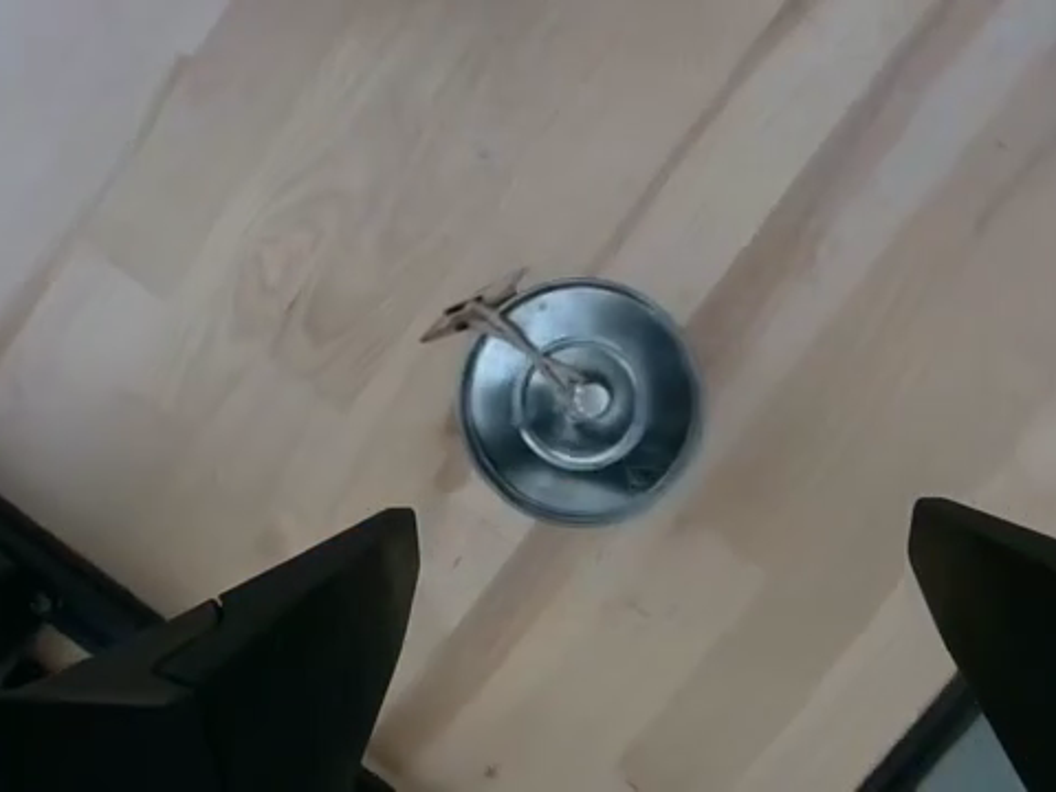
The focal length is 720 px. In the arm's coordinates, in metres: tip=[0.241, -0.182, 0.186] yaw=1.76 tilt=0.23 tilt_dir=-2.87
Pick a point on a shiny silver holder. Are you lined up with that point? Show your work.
Shiny silver holder: pixel (579, 383)
Going straight down, the gripper lands at: (635, 422)
Error right in the image ≈ -0.017 m
Error up in the image ≈ 0.012 m
Image right, in the arm's axes = (cos(yaw), sin(yaw)) = (cos(1.76), sin(1.76)) = (-0.188, 0.982)
Image up, in the arm's axes = (-sin(yaw), cos(yaw)) = (-0.982, -0.188)
Move = error right × image right + error up × image up = -0.017 × (-0.188, 0.982) + 0.012 × (-0.982, -0.188) = (-0.009, -0.019) m
New position = tip + move = (0.241, -0.182) + (-0.009, -0.019) = (0.232, -0.201) m
Distance to move = √((-0.009)² + (-0.019)²) = 0.021 m
Lined up (within 0.02 m)? 0.021 ≥ 0.02, so no
